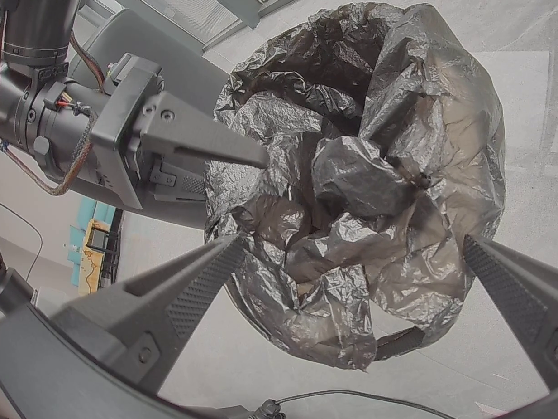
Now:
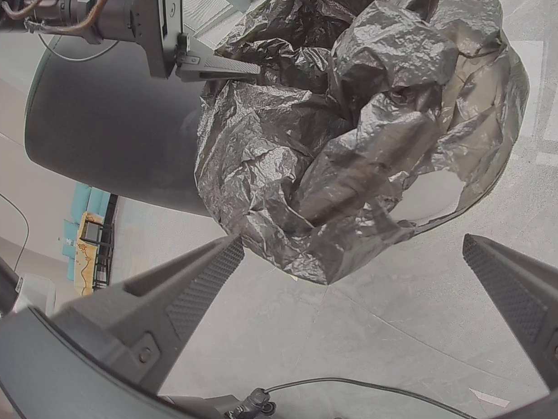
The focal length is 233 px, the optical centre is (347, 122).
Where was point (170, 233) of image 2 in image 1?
[178, 245]
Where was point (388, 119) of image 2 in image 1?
moved
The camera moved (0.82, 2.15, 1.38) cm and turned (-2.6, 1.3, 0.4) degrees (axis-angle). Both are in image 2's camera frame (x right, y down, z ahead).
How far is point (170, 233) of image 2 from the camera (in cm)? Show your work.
Match in image 1: (178, 245)
Lens distortion: too large to triangulate
Estimated depth ≈ 72.4 cm
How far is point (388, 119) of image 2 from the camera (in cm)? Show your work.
Match in image 1: it moved, so can't triangulate
Estimated depth ≈ 7.1 cm
